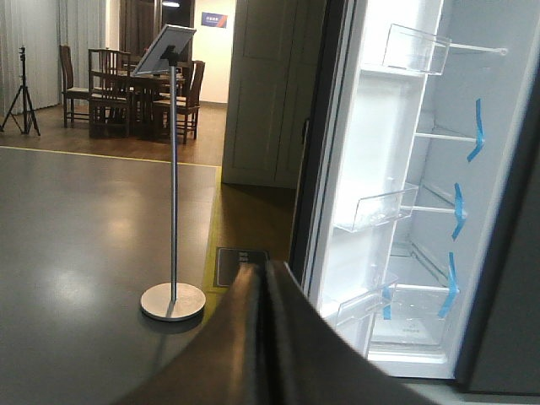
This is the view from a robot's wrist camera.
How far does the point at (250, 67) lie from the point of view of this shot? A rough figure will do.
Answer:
12 ft.
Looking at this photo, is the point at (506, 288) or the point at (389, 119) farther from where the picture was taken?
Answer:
The point at (506, 288).
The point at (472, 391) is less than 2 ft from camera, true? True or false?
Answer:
False.
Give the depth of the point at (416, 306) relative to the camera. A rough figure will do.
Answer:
5 ft.
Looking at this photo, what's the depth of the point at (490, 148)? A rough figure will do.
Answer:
4 ft.
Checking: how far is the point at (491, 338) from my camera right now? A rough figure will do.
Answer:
4 ft.
